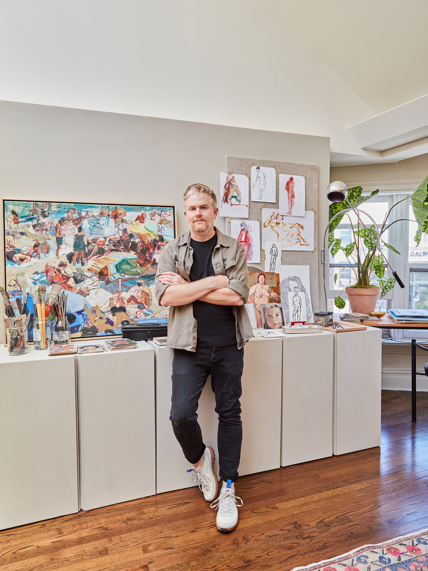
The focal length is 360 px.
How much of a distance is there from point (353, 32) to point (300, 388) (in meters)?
2.70

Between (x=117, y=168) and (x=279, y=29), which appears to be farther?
(x=279, y=29)

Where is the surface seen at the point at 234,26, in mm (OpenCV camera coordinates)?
(163, -2018, 2814)

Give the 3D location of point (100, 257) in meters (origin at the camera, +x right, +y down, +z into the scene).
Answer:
(-0.74, -0.18, 2.37)

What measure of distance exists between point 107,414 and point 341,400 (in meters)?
1.54

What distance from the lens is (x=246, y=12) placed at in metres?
2.84

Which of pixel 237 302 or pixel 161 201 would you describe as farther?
pixel 161 201

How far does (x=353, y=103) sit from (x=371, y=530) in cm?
321

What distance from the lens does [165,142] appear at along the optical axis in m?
2.53

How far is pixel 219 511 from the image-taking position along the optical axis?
177 centimetres

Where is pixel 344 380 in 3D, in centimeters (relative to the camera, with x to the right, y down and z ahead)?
(89, 65, 249)

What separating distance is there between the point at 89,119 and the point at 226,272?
1395 millimetres

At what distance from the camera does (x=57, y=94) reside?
93.1 inches

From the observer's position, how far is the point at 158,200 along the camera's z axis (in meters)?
2.53

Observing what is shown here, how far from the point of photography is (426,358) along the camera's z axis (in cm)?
377

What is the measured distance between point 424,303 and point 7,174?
4.00 m

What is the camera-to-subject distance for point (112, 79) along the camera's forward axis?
2492 mm

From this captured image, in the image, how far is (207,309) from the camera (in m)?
1.89

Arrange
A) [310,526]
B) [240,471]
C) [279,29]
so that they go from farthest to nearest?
[279,29] → [240,471] → [310,526]

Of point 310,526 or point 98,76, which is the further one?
point 98,76

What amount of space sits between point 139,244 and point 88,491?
4.84ft

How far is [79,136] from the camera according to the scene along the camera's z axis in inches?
91.1

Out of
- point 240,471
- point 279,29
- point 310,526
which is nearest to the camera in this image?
point 310,526
